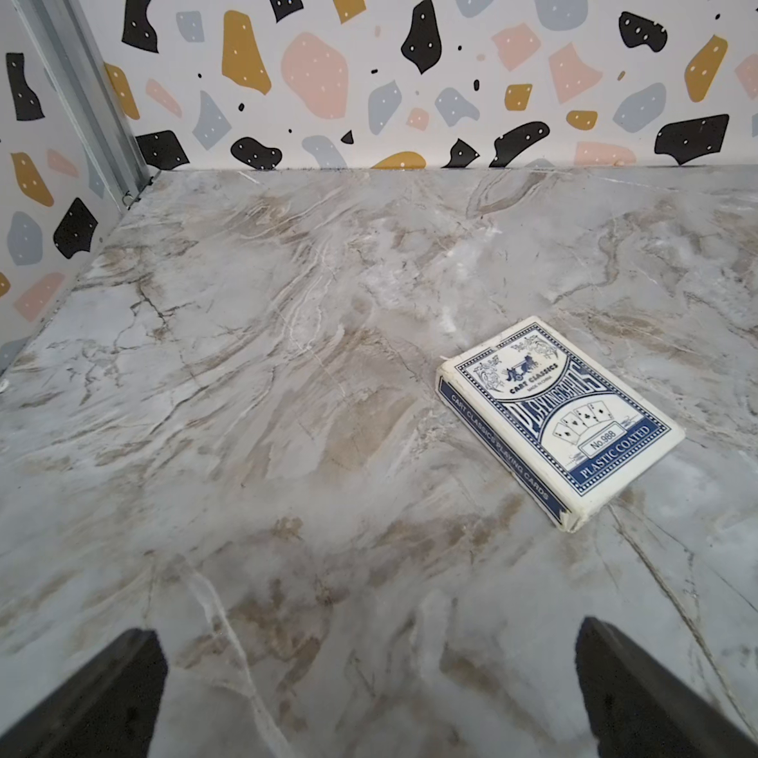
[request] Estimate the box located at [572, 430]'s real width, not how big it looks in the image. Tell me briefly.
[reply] The breadth of the box located at [572, 430] is about 3.5 in.
